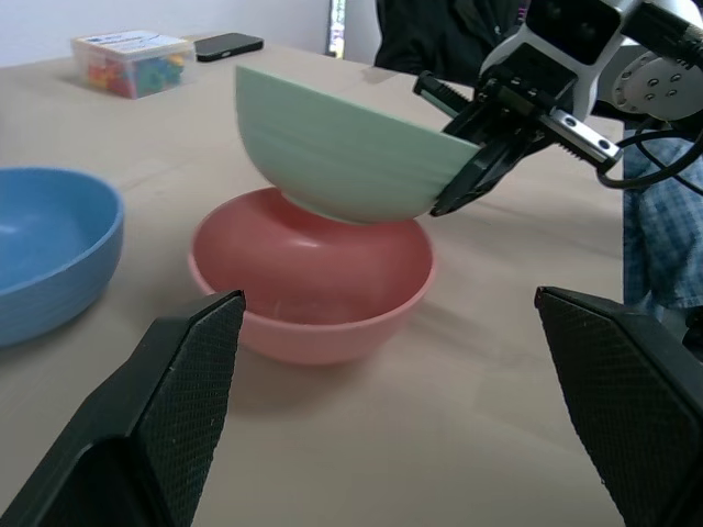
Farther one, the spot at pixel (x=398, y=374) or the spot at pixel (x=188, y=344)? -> The spot at pixel (x=398, y=374).
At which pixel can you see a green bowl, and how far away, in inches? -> (x=331, y=148), 7.7 in
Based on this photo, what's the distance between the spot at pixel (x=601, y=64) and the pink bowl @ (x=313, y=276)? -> 7.9 in.
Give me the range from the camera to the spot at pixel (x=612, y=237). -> 14.8 in.
